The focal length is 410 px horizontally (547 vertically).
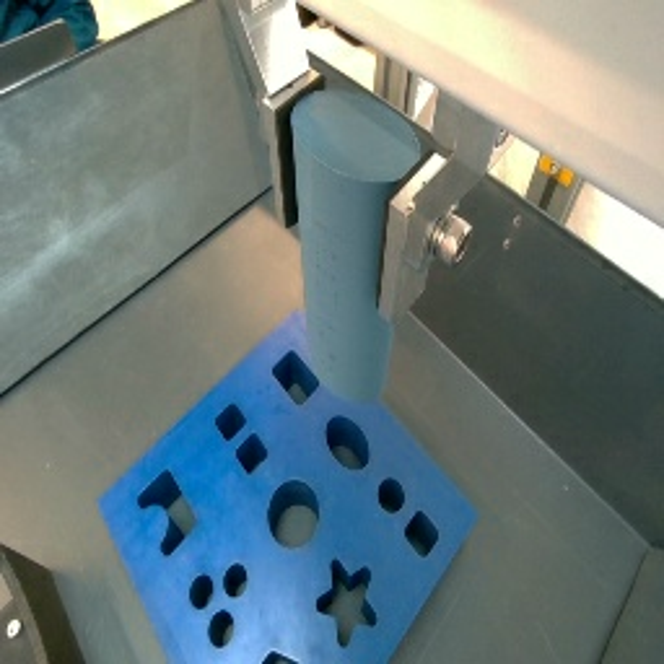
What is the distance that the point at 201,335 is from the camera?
1.561 ft

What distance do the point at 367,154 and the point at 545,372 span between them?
340mm

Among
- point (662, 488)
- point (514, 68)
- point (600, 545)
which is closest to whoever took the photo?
point (514, 68)

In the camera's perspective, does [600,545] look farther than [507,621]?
Yes

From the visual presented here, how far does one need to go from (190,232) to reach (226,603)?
0.358m

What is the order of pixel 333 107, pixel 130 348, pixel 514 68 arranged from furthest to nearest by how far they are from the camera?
pixel 130 348
pixel 333 107
pixel 514 68

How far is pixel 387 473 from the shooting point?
0.348 m

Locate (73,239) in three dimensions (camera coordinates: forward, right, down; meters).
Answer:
(0.474, -0.296, -0.081)

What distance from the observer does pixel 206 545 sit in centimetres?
32.3

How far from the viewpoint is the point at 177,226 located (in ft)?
1.732

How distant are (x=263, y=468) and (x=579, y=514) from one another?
0.299m

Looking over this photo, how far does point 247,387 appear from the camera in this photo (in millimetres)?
388

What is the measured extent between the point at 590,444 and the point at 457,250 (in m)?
0.351

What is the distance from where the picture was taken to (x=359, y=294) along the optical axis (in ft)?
0.456

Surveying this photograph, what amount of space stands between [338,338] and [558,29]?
0.104m

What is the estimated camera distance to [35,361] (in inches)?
17.97

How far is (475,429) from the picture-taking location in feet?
1.376

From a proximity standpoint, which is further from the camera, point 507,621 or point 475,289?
point 475,289

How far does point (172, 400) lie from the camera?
0.438m

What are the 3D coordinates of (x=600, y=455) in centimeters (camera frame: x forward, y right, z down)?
(37.1, 25.5, 8.6)

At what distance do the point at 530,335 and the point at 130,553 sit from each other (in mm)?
378

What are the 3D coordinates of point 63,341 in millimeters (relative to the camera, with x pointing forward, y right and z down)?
(469, -305, 8)

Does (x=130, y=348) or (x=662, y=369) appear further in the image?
(x=130, y=348)
